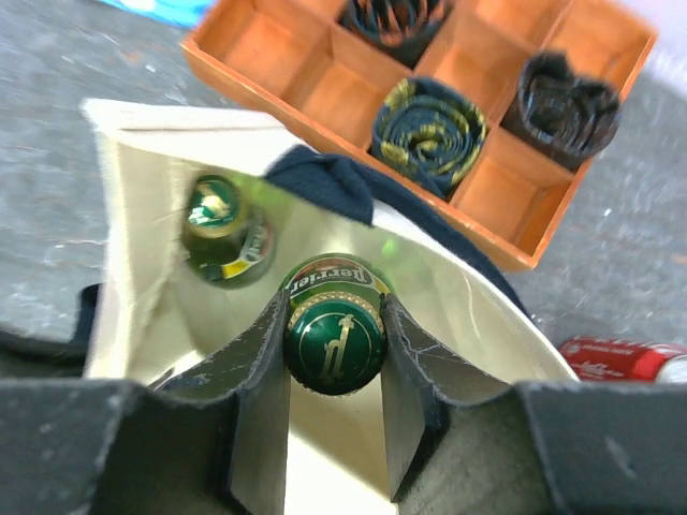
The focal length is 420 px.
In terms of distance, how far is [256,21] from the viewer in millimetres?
391

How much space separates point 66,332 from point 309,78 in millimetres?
307

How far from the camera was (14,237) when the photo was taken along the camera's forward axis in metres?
0.352

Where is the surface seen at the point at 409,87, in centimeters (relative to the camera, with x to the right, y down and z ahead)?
(5.4, -14.1, 34.3)

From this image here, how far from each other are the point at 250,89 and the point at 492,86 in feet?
0.770

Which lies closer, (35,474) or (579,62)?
(35,474)

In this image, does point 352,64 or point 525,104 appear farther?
point 352,64

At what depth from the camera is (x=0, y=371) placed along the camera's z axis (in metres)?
0.169

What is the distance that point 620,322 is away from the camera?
40.0 cm

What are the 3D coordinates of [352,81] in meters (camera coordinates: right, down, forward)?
(0.009, -0.169, 0.396)

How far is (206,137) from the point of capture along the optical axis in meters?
0.148

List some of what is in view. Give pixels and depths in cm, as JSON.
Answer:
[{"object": "red can", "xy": [623, 359], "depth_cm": 30.6}, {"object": "green Perrier bottle", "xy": [334, 338], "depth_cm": 10.1}]

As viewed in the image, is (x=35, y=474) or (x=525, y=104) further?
(x=525, y=104)

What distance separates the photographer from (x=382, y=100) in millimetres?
397

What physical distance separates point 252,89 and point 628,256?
386 millimetres

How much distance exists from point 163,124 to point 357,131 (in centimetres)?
26.9

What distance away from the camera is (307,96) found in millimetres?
389

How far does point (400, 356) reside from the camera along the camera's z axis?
0.297 feet
